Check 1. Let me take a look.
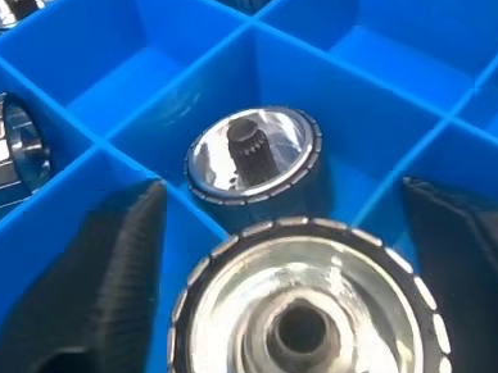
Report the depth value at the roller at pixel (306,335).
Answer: 8.2 centimeters.
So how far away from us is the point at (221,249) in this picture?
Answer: 9.0 centimeters.
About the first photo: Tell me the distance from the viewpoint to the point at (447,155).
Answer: 11.6 centimeters.
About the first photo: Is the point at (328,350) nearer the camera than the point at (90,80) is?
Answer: Yes.
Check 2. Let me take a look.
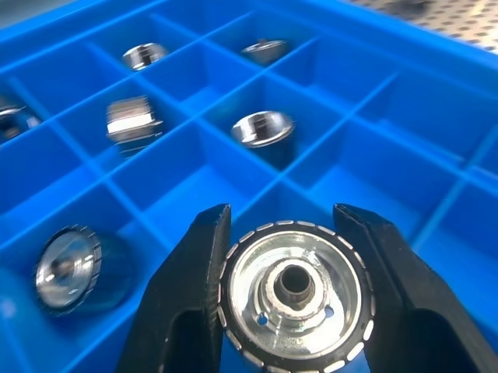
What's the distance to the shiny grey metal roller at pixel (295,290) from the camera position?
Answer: 7.6 centimeters.
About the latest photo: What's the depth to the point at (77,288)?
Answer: 11.7 centimeters.
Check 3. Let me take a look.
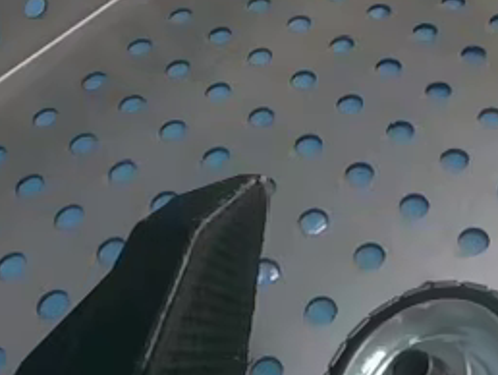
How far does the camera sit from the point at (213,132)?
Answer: 19.0 centimeters.
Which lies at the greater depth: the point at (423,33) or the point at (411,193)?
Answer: The point at (423,33).
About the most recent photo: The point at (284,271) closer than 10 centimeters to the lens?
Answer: No.
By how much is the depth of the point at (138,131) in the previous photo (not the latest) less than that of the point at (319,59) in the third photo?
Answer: 4.0 centimeters.
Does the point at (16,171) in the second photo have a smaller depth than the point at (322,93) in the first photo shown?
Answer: No.
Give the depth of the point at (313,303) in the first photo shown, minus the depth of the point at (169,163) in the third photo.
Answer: -10.4 centimeters.
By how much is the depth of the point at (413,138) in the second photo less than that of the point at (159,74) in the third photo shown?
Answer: 2.8 centimeters.
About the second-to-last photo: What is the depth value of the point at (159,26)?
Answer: 22.1 centimeters.
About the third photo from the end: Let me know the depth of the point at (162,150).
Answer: 13.2 centimeters.
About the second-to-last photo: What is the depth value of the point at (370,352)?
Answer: 7.3 centimeters.
